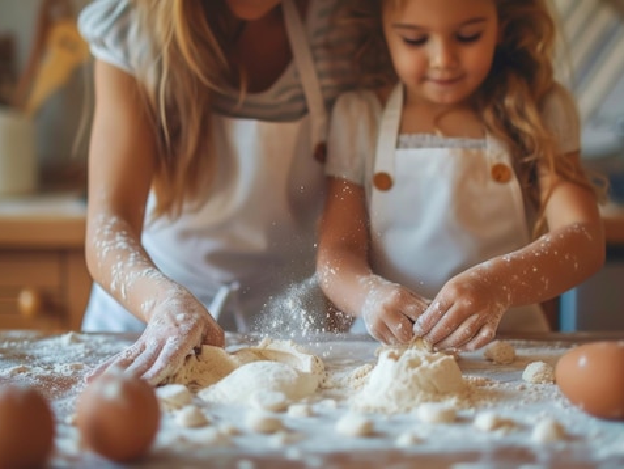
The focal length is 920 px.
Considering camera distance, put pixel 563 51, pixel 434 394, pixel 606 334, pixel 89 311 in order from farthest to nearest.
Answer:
pixel 563 51
pixel 89 311
pixel 606 334
pixel 434 394

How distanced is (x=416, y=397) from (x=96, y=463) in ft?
0.81

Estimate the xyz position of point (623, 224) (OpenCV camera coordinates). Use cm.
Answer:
(48, -2, 141)

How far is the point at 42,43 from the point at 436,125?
3.53 feet

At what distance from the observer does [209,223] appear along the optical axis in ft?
3.70

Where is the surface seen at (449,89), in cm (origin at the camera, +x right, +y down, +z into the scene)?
(16, -16, 104)

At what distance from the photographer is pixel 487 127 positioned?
1088 millimetres

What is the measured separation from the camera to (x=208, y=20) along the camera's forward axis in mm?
1090

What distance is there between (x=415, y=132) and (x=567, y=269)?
0.25 meters

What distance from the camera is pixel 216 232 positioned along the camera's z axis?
1.13m

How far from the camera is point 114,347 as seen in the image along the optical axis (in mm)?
932

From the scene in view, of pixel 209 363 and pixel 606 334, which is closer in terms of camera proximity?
pixel 209 363

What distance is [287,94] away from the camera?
3.68 ft

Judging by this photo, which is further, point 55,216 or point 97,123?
point 55,216

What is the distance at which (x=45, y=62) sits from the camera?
1.86 meters

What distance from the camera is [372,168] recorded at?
1.09m

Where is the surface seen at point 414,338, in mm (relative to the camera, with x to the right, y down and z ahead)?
(93, 94, 832)

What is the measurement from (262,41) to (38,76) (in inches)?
34.7

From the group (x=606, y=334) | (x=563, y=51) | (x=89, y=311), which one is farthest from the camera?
(x=563, y=51)

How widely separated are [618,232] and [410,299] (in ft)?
2.23

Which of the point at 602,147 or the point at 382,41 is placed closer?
the point at 382,41

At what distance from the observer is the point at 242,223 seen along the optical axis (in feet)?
3.68

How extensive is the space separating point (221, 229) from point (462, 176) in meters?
0.30
